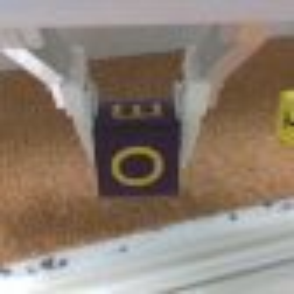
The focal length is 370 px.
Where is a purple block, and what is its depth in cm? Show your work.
Position in the image: (138, 145)
Opposite edges: (136, 103), (136, 194)
Span in the image = 194 - 103 = 91 px
True span ≈ 4.2 cm
Distance from the camera = focal length * true span / span in the image = 370 * 4.2 / 91 = 17.1 cm
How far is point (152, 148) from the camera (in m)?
0.16
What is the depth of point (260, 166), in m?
0.24
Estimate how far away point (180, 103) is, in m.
0.16
